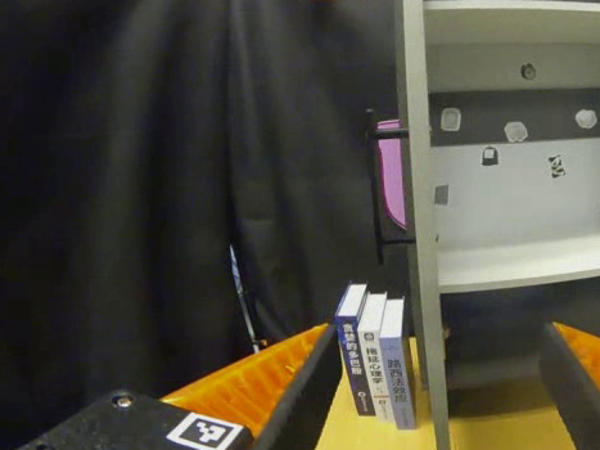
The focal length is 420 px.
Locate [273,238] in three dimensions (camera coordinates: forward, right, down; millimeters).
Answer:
(954, -64, 36)

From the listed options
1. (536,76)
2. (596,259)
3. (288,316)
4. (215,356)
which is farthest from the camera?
(288,316)

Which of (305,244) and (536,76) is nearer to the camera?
(536,76)

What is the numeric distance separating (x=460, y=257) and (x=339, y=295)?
0.40 metres

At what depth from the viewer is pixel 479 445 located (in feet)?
1.85

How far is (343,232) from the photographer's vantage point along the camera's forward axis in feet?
3.11

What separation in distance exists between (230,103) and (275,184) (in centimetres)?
22.8

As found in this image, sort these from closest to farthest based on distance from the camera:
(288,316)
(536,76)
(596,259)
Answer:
(596,259), (536,76), (288,316)

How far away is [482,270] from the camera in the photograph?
0.59m

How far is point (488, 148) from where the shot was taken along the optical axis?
706mm

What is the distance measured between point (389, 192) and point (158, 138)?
1.669 ft

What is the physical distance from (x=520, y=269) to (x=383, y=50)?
0.58m

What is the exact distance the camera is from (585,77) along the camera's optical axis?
1.993 ft

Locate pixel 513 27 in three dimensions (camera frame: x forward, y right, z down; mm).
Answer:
(525, 331, -363)

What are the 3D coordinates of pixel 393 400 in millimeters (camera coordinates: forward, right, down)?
(645, 132, 349)

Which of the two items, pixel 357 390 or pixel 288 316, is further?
pixel 288 316

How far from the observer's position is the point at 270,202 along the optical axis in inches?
36.78

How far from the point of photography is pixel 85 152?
21.37 inches

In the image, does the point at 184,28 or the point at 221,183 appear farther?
the point at 221,183

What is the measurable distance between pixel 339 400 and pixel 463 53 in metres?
0.83

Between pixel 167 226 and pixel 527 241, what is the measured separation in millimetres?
659

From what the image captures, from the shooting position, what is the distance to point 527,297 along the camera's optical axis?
2.533ft

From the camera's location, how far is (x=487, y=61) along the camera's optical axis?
26.06 inches
